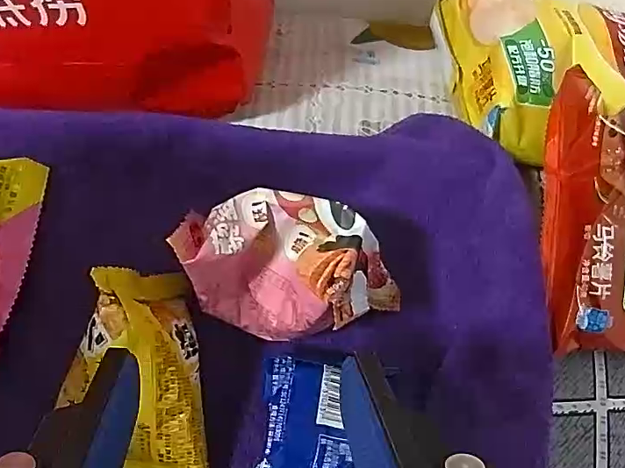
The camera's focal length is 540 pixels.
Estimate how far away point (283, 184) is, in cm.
23.6
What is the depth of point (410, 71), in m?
0.30
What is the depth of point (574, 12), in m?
0.23
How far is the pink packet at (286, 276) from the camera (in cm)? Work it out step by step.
True span ≈ 5.3 cm
Edge pixels: (258, 188), (305, 334)
Apparent span = √((305 - 258)² + (334 - 188)²) = 153 px
Distance = focal length × true span / apparent span = 540 × 5.3 / 153 = 18.7 cm
